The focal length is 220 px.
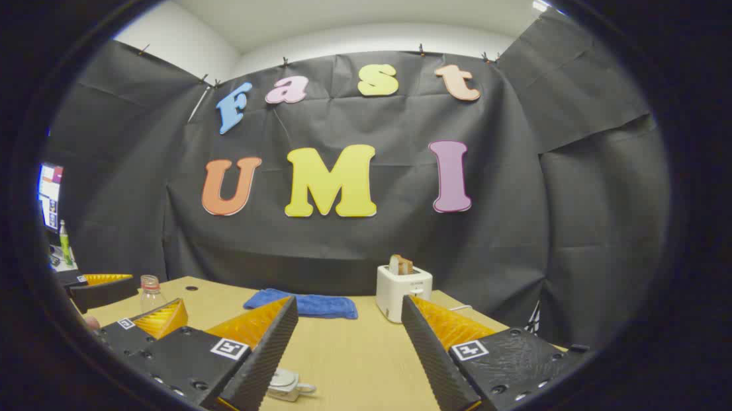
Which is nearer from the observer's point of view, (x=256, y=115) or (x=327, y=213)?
(x=327, y=213)

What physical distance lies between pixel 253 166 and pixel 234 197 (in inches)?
6.93

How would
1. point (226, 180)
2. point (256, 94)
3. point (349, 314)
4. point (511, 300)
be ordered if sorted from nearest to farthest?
point (349, 314), point (511, 300), point (226, 180), point (256, 94)

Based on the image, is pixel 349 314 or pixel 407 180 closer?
pixel 349 314

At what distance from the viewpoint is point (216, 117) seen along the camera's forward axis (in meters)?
0.87

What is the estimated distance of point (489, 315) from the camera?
2.127ft

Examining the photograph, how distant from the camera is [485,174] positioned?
71.7cm

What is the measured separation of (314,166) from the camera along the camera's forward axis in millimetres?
804

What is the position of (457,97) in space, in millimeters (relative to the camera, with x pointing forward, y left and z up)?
(781, -427, 556)

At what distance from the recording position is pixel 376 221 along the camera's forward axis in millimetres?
755

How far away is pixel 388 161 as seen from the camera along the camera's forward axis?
0.78 meters

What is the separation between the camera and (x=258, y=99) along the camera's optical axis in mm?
888

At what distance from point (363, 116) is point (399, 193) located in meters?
0.41

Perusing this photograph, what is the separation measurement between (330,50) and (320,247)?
133.6cm

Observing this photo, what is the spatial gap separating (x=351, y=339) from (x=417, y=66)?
4.342 feet

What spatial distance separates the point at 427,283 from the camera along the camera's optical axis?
0.52 meters

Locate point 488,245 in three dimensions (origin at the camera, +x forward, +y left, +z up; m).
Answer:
(0.698, -0.469, -0.173)

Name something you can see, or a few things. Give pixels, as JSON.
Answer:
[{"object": "teapot", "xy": [286, 384]}]
